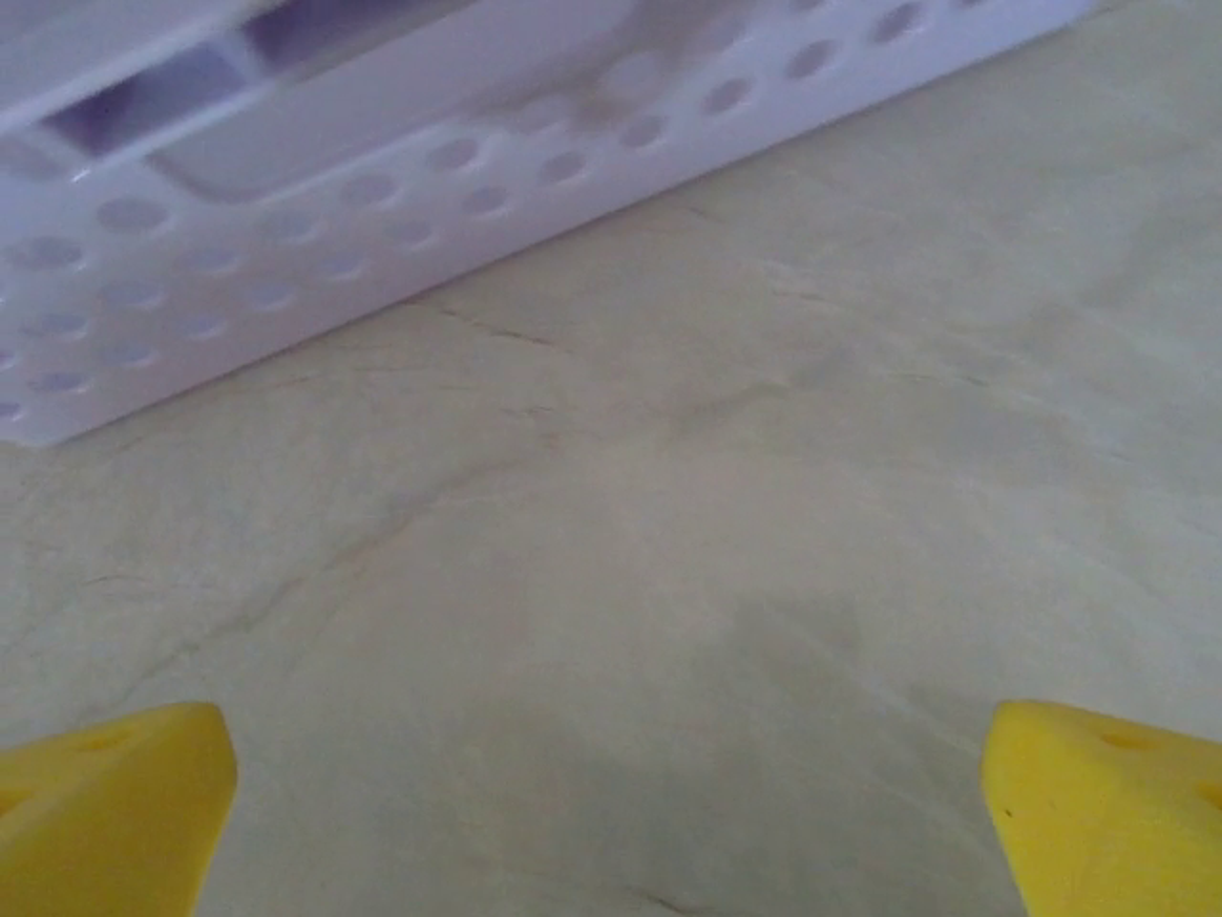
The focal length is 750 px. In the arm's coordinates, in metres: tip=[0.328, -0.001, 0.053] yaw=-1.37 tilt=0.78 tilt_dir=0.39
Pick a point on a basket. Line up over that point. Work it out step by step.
Basket: at (384, 172)
Where the gripper would land: (643, 733)
Offset right in the picture ≈ -0.032 m
Offset up in the picture ≈ 0.083 m
Picture right, in the arm's axes = (cos(yaw), sin(yaw)) = (cos(-1.37), sin(-1.37)) = (0.199, -0.980)
Picture up, in the arm's axes = (-sin(yaw), cos(yaw)) = (0.980, 0.199)
Move = offset right × picture right + offset up × picture up = -0.032 × (0.199, -0.980) + 0.083 × (0.980, 0.199) = (0.075, 0.048) m
New position = tip + move = (0.328, -0.001) + (0.075, 0.048) = (0.403, 0.047) m
Distance to move = √(0.075² + 0.048²) = 0.089 m
Already lined up (within 0.02 m)? 0.089 ≥ 0.02, so no
